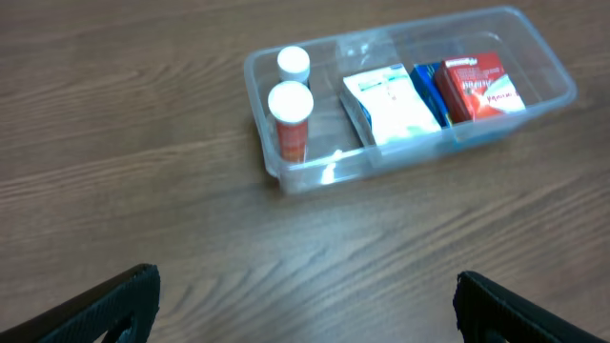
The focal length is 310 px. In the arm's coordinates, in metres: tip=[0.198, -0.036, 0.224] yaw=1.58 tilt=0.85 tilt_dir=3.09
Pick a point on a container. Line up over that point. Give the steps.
Container: pixel (420, 42)
Where the gripper would land: (290, 294)
Gap right in the image ≈ 0.141 m
Gap up in the image ≈ 0.268 m
Image right, in the arm's axes = (cos(yaw), sin(yaw)) = (cos(1.58), sin(1.58)) = (-0.009, 1.000)
Image up, in the arm's axes = (-sin(yaw), cos(yaw)) = (-1.000, -0.009)
Move = gap right · image right + gap up · image up = 0.141 · (-0.009, 1.000) + 0.268 · (-1.000, -0.009) = (-0.269, 0.139) m
Goal = tip + move = (0.198, -0.036) + (-0.269, 0.139) = (-0.071, 0.103) m
Distance to move = √((-0.269)² + 0.139²) = 0.303 m
Lined up before moving (within 0.02 m)? 0.303 ≥ 0.02, so no
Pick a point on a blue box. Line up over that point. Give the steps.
Blue box: pixel (422, 74)
Where the gripper would land: (290, 294)
Gap right in the image ≈ 0.157 m
Gap up in the image ≈ 0.255 m
Image right, in the arm's axes = (cos(yaw), sin(yaw)) = (cos(1.58), sin(1.58)) = (-0.009, 1.000)
Image up, in the arm's axes = (-sin(yaw), cos(yaw)) = (-1.000, -0.009)
Move = gap right · image right + gap up · image up = 0.157 · (-0.009, 1.000) + 0.255 · (-1.000, -0.009) = (-0.256, 0.155) m
Goal = tip + move = (0.198, -0.036) + (-0.256, 0.155) = (-0.058, 0.119) m
Distance to move = √((-0.256)² + 0.155²) = 0.299 m
Lined up before moving (within 0.02 m)? 0.299 ≥ 0.02, so no
